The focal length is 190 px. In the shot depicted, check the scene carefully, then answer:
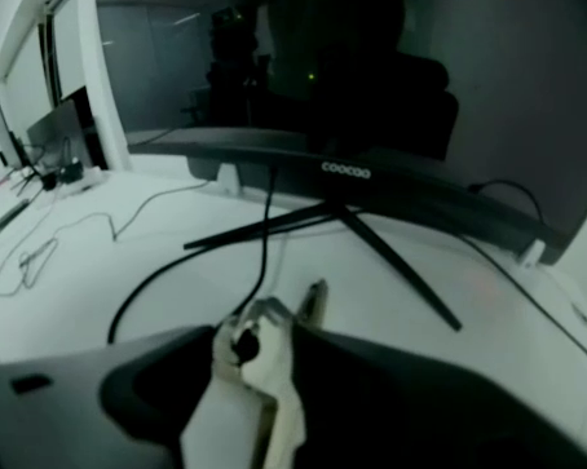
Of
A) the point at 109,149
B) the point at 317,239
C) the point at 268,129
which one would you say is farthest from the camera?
the point at 109,149

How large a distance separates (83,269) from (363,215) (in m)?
0.427

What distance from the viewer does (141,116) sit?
0.575 ft

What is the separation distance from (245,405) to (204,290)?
0.113 meters

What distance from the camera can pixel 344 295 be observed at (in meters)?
0.200

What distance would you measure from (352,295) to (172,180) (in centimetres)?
41.9

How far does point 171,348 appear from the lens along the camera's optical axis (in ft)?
0.212

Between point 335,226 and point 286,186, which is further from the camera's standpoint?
point 286,186

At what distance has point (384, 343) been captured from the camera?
0.164m

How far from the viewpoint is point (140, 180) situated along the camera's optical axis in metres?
0.372

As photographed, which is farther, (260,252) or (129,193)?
(129,193)

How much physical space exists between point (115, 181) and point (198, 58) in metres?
0.444

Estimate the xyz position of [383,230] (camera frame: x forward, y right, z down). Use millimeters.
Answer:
(297, 138, -6)

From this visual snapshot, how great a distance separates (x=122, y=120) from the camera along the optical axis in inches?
7.16

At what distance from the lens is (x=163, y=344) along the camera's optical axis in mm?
65

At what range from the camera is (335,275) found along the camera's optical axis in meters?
0.218

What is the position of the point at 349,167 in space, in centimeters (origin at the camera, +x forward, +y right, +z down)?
(17.3, 5.2, -6.0)
